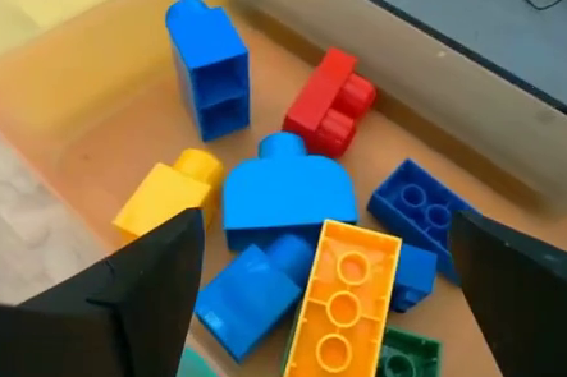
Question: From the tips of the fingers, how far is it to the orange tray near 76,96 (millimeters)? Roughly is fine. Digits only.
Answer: 194

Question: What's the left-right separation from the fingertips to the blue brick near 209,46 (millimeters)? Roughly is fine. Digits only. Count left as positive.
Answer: 52

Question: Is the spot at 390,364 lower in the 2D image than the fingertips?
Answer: yes

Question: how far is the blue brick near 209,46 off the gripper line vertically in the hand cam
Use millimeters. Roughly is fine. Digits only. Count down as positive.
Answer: -34

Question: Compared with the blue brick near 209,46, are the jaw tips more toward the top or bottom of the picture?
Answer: bottom

